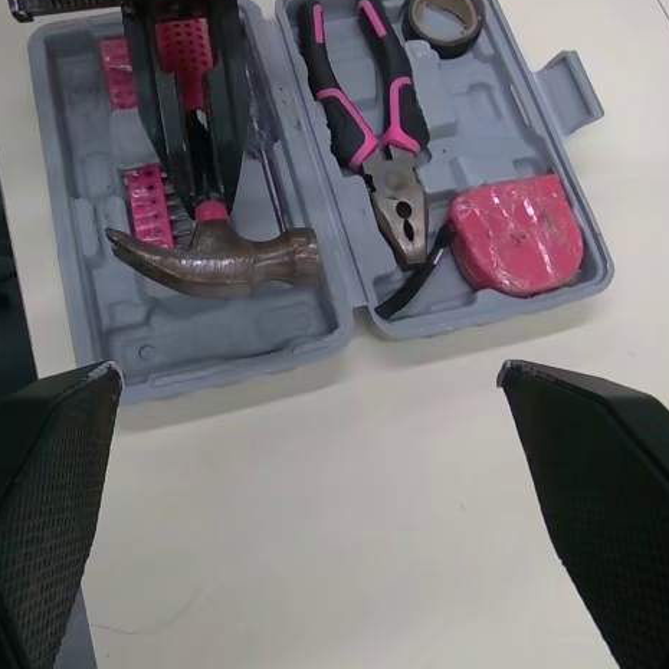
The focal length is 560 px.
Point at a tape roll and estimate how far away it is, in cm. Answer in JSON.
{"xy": [448, 46], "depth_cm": 29.5}
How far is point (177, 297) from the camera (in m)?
0.245
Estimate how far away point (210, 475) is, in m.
0.237
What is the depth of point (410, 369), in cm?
25.5
